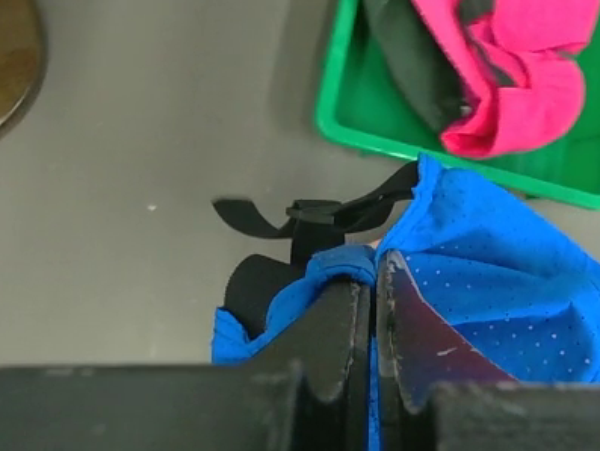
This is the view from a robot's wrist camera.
the surface at (92, 80) / the surface at (235, 174) distance: 11.5 cm
the surface at (318, 65) compared to the dark hat at pixel (408, 73), nearer: the dark hat at pixel (408, 73)
estimated depth of the surface at (83, 8): 41.5 cm
spatial distance the dark hat at pixel (408, 73) to the surface at (443, 14): 5.5 cm
